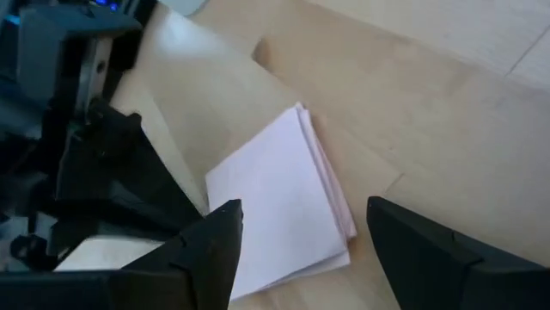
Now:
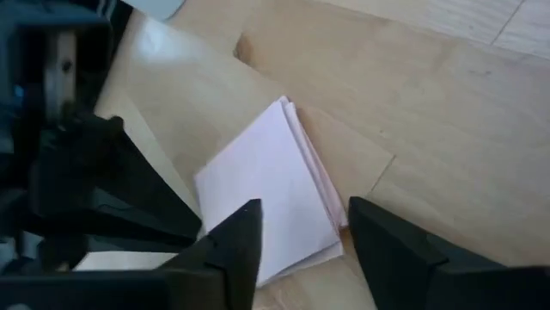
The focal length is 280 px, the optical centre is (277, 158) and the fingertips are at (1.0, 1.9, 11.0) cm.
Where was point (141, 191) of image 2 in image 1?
[150, 188]
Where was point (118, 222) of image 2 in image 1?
[127, 216]
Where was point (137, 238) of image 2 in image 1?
[145, 229]
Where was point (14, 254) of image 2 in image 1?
[25, 232]
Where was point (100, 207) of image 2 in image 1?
[114, 199]
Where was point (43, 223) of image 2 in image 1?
[59, 207]
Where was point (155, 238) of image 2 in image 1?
[161, 231]
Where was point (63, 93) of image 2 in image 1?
[93, 89]
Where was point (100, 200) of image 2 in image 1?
[115, 192]
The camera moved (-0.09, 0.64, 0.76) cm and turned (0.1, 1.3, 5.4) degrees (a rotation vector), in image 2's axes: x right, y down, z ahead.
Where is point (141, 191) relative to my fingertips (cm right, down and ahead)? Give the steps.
In image 1: (150, 188)
Lens distortion: small
With the camera's turn undone = (150, 188) rotated by (-0.1, -1.3, -5.4) degrees = (146, 201)
Shift in y = 201 - 191 = 10 px
Pixels from centre = 201 - 158 = 43 px
Depth = (focal length · move down - pixels from centre · move ahead) / shift = (280 · 0.64 - 43 · 0.76) / 10 = (179.2 - 32.68) / 10 = 146.52 / 10 = 14.7 cm
Right of the camera = (x - centre x) · depth / focal length = (141 - 277) · 14.7 / 280 = -7.1 cm
Down from the camera = (y - centre y) · depth / focal length = (191 - 158) · 14.7 / 280 = 1.7 cm
Offset = (right, down, depth) - fingertips = (-7.1, 1.7, 14.7) - (1.0, 1.9, 11.0) = (-8.1, -0.2, 3.7) cm
Between the fingers? no
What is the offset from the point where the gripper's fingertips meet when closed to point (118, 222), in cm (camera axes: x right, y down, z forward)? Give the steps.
In image 1: (127, 216)
Lens distortion: small
With the camera's turn undone = (127, 216) rotated by (-0.1, -1.3, -5.4) degrees = (125, 232)
Shift in y = 232 - 222 = 10 px
Pixels from centre = 232 - 158 = 74 px
Depth = (focal length · move down - pixels from centre · move ahead) / shift = (280 · 0.64 - 74 · 0.76) / 10 = (179.2 - 56.24) / 10 = 122.96 / 10 = 12.3 cm
Right of the camera = (x - centre x) · depth / focal length = (118 - 277) · 12.3 / 280 = -7.0 cm
Down from the camera = (y - centre y) · depth / focal length = (222 - 158) · 12.3 / 280 = 2.8 cm
Offset = (right, down, depth) - fingertips = (-7.0, 2.8, 12.3) - (1.0, 1.9, 11.0) = (-8.0, 0.9, 1.3) cm
Between the fingers? no
